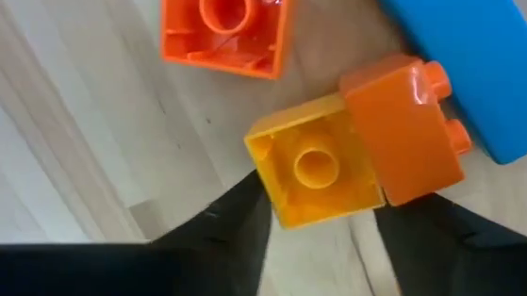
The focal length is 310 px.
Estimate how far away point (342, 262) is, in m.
0.12
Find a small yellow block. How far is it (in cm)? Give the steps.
Location: (303, 140)
Endpoints: (291, 109), (332, 218)
Size in pixels = √((332 − 291)² + (218 − 109)²) = 116 px
Physical size ≈ 3.2 cm
Distance = focal length × physical size ÷ size in pixels = 310 × 3.2 ÷ 116 = 8.6 cm
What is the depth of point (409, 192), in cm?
7.2
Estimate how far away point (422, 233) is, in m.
0.07
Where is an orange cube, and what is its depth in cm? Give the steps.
Location: (416, 142)
Endpoints: (363, 143), (442, 112)
Size in pixels = √((442 − 363)² + (143 − 112)²) = 85 px
Physical size ≈ 1.8 cm
Distance = focal length × physical size ÷ size in pixels = 310 × 1.8 ÷ 85 = 6.6 cm
